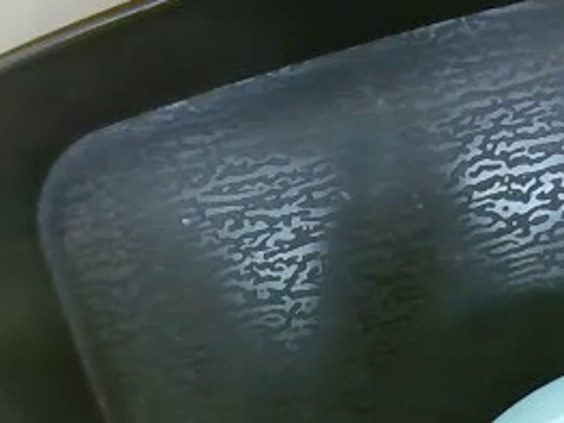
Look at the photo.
Query: From where this photo was taken, how far away is point x=101, y=351 in millimeters?
Result: About 169 mm
Query: How far from the camera would you say point x=444, y=308 is in millimeters?
Result: About 167 mm
Query: Tell me the distance between the camera and point x=170, y=323. Measure in millimeters.
Result: About 169 mm
Query: Camera-to-point x=384, y=24 range in millimeters?
Result: About 157 mm
Query: depth from camera for point x=140, y=275
Measure in millimeters.
Result: About 167 mm
